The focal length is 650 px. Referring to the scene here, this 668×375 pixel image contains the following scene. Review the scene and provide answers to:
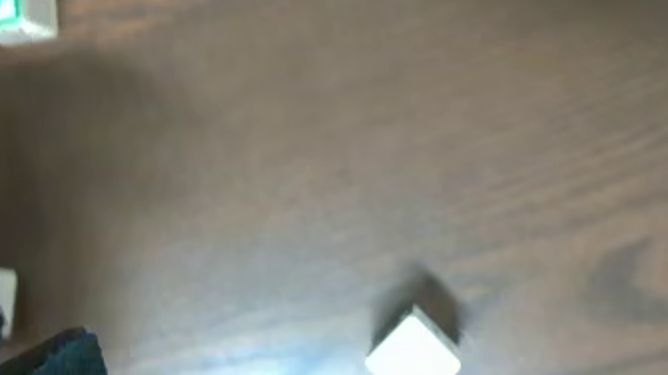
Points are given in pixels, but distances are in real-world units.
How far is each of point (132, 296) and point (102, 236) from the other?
3.3 centimetres

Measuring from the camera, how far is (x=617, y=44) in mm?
300

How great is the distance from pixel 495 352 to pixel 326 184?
11.5 centimetres

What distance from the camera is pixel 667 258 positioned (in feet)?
0.97

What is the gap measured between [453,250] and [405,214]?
0.03 metres

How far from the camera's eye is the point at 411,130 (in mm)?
316

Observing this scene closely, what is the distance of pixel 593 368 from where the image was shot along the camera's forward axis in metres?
0.30

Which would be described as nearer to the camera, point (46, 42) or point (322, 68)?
point (322, 68)

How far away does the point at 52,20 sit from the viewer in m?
0.34

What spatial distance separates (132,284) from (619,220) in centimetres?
24.1

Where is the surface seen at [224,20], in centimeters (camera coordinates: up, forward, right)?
(8.5, 33.2, -5.5)

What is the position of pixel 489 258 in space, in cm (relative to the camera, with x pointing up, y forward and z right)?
(-3.4, 31.0, 7.6)

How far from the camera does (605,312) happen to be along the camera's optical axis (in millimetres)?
301

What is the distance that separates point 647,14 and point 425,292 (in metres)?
0.17

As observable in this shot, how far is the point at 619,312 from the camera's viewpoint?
30.0 cm

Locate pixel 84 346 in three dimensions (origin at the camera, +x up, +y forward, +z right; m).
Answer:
(-0.023, 0.100, -0.036)

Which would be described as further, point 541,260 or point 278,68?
point 278,68

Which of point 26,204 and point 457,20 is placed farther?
point 26,204

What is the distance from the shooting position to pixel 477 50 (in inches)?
12.24

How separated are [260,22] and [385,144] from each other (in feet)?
0.29

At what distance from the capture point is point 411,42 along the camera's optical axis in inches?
12.45
